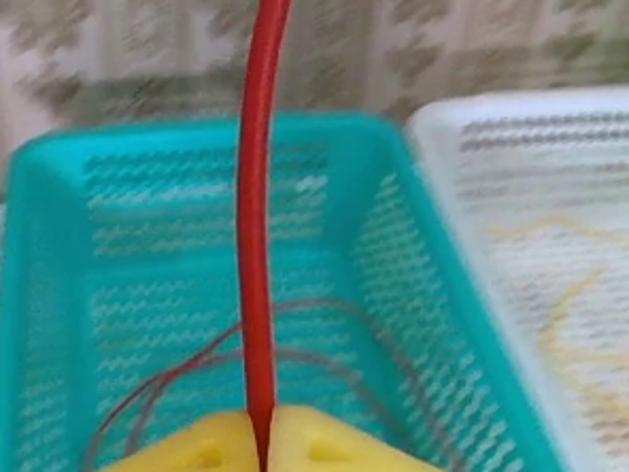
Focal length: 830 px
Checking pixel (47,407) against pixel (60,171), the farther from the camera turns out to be pixel (60,171).
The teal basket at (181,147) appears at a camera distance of 0.55 m.
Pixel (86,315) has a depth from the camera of 0.56 m.
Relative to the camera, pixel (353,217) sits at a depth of 0.60 m.
